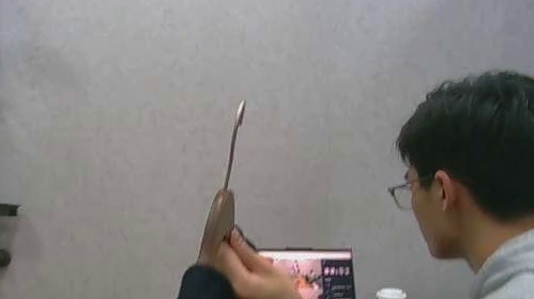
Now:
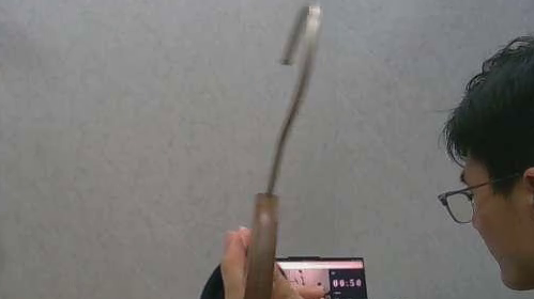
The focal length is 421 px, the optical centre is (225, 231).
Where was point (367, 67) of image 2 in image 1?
[357, 82]
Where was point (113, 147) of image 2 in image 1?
[134, 153]
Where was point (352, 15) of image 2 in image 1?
[344, 37]
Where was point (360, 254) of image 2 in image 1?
[349, 245]
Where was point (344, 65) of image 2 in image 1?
[336, 81]
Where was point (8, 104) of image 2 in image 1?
[44, 115]
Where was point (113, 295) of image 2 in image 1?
[133, 281]
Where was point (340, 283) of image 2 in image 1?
[331, 271]
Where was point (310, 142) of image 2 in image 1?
[306, 148]
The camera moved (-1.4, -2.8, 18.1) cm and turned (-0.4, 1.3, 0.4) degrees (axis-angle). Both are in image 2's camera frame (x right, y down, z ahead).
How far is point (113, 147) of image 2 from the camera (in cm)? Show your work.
Same point in image 1: (134, 153)
Lens distortion: small
Without the rotation = (134, 153) rotated by (0.4, -1.3, -0.4) degrees = (123, 150)
Shift in x = 123 - 113 = 10 px
Pixels from centre = 123 - 225 = -102 px
Depth = (focal length * move right - pixels from centre * move ahead) / shift = (421 * (-1.4) - (-102) * 18.1) / 10 = (-589.4 - (-1846.2)) / 10 = 1256.8 / 10 = 125.7 cm
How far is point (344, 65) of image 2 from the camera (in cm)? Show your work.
Same point in image 1: (336, 81)
Lens distortion: small
Without the rotation = (336, 81) rotated by (0.4, -1.3, -0.4) degrees = (325, 78)
Shift in x = 325 - 344 = -19 px
Pixels from centre = 325 - 225 = 100 px
Depth = (focal length * move right - pixels from centre * move ahead) / shift = (421 * (-1.4) - 100 * 18.1) / (-19) = (-589.4 - 1810) / (-19) = -2399.4 / (-19) = 126.3 cm
